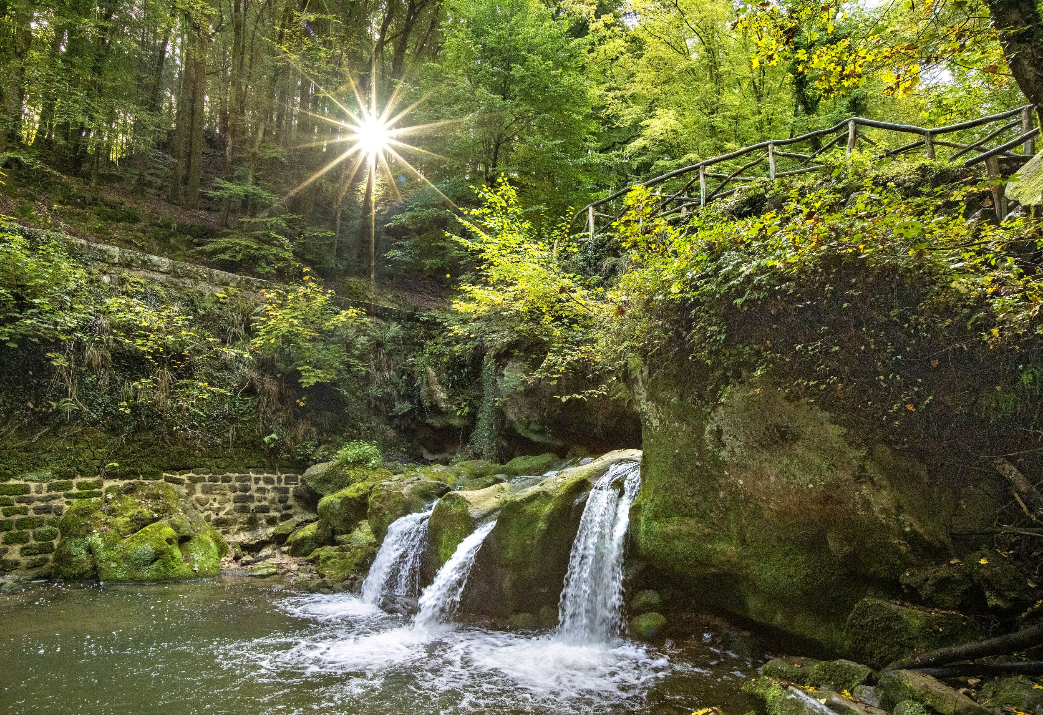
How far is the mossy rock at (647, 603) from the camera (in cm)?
530.5
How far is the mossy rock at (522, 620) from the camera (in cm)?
571.9
